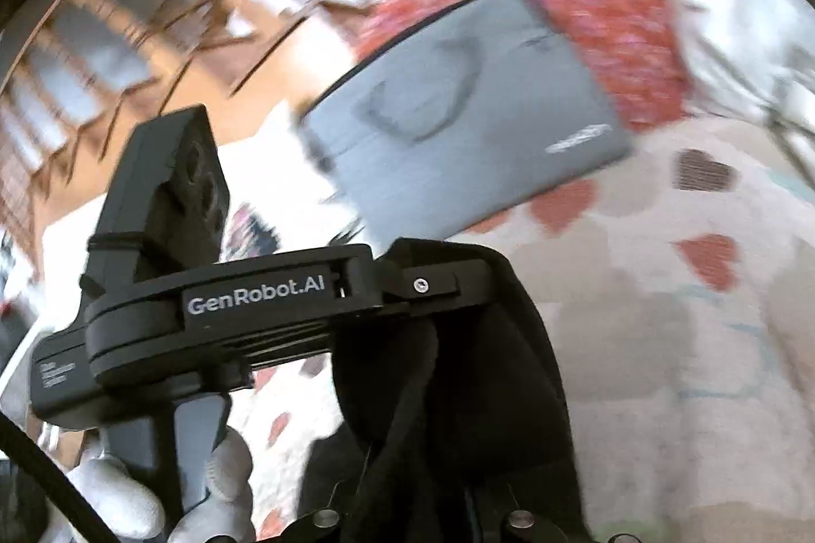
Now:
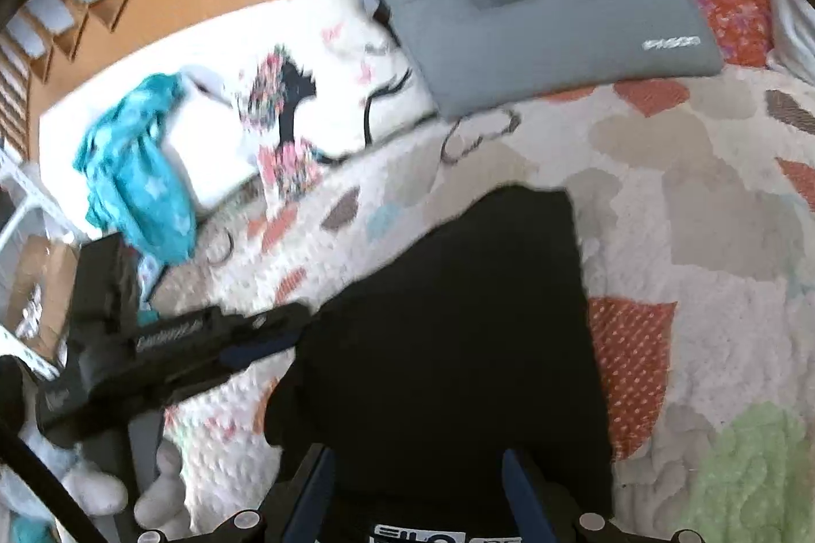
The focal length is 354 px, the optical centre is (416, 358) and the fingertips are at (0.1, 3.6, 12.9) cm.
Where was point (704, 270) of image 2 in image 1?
[585, 404]
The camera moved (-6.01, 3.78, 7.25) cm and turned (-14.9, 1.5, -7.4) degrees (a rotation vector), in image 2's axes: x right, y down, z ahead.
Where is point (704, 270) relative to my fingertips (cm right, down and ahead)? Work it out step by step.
Match in image 1: (585, 404)
Lens distortion: too large to triangulate
Depth by eye: about 14.9 cm
Right of the camera: about 16.6 cm
Down from the camera: about -5.1 cm
Offset = (right, down, depth) - fingertips = (16.6, -5.1, 14.9) - (0.1, 3.6, 12.9) = (16.5, -8.7, 2.0) cm
Is that point where the fingertips would close? no
